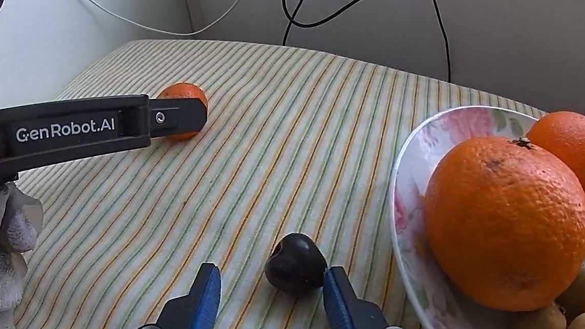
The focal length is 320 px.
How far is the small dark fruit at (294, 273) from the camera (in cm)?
13.0
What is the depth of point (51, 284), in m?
0.139
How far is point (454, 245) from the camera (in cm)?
9.0
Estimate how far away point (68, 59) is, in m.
0.298
